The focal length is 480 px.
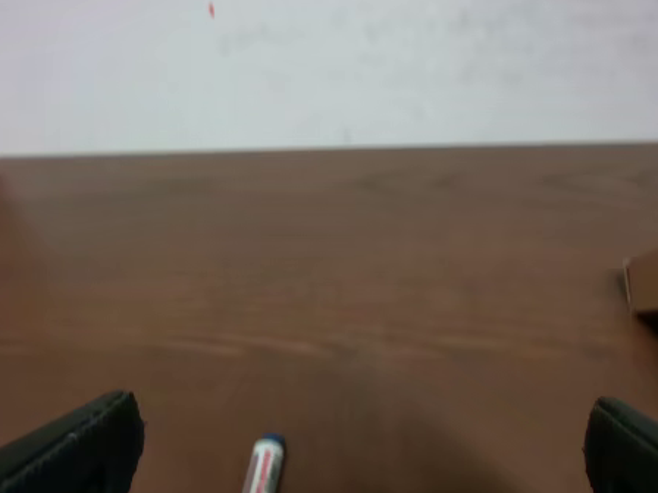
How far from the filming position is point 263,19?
1.764 feet

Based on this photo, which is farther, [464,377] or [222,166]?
[222,166]

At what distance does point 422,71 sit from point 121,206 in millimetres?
367

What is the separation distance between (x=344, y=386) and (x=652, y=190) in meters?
0.383

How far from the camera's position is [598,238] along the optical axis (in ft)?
1.315

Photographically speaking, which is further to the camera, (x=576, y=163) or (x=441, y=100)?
(x=441, y=100)

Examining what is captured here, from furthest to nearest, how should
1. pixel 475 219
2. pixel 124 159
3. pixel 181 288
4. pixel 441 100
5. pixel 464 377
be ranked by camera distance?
pixel 124 159
pixel 441 100
pixel 475 219
pixel 181 288
pixel 464 377

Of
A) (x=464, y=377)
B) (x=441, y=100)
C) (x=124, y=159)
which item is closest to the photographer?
(x=464, y=377)

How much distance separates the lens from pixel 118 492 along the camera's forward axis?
3.66 inches

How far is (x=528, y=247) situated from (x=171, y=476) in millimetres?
318

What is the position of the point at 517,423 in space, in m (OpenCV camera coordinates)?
(0.108, 0.101, 0.265)

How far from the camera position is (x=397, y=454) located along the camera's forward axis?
0.845 ft

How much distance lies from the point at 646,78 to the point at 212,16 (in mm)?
492

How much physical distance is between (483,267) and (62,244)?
15.61 inches

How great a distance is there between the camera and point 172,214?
19.93 inches

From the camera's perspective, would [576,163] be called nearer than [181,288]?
No

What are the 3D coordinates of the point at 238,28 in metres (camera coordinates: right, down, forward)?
(-0.101, -0.246, 0.547)

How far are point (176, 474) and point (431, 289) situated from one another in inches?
8.42

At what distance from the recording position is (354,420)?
0.278m

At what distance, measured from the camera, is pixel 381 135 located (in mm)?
591

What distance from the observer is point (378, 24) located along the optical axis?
0.520 meters

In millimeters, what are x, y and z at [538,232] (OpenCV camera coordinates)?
(189, -13, 418)

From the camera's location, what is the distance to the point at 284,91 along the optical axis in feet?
1.899
